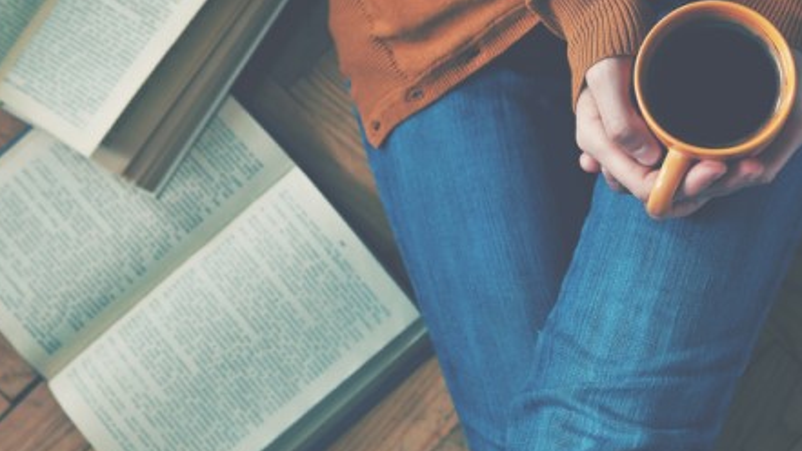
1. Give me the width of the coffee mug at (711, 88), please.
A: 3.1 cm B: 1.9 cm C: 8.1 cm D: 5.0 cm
C
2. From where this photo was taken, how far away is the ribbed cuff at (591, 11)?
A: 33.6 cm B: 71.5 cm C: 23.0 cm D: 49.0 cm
B
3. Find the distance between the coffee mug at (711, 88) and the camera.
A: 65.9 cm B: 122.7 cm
A
